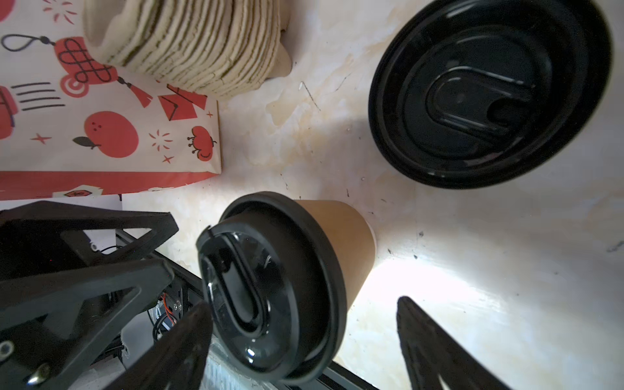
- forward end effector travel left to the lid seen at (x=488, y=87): 5.9 centimeters
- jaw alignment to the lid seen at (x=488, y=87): 9.3 centimeters to the right and 8.1 centimeters up
